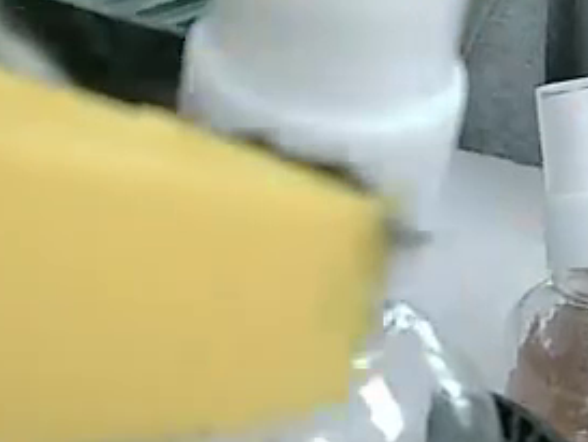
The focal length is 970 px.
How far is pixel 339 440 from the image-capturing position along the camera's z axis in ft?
0.317

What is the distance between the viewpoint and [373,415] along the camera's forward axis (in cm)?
9.8

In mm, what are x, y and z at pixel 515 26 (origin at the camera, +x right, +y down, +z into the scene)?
(126, -110, 552)

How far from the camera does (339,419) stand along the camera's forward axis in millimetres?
97

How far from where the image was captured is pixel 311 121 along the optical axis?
0.079 m

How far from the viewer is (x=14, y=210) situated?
7.1 centimetres

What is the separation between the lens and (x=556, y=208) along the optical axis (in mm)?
227

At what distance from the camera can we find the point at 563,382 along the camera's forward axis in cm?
23.7

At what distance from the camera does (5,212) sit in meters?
0.070

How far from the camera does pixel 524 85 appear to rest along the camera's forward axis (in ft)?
1.829
